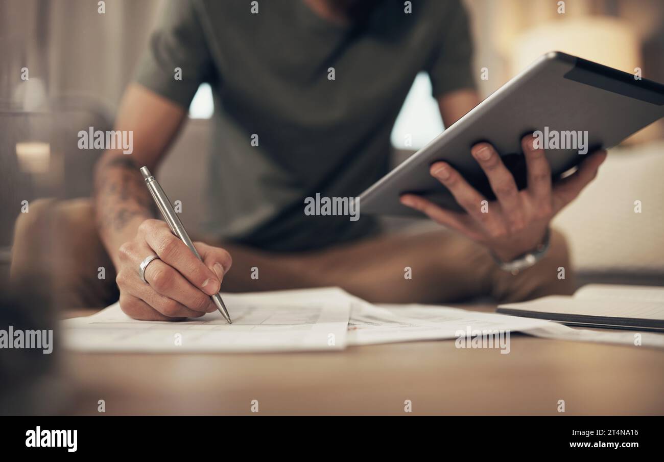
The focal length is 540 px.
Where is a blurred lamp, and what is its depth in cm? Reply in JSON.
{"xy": [580, 42], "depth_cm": 167.9}
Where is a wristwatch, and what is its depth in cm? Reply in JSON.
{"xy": [525, 257], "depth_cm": 70.6}
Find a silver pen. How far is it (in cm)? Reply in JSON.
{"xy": [176, 227], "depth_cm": 47.9}
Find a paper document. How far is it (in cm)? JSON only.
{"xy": [218, 336], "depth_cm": 40.9}
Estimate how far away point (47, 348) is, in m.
0.300
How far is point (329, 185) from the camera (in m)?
1.055
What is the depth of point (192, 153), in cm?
130.2
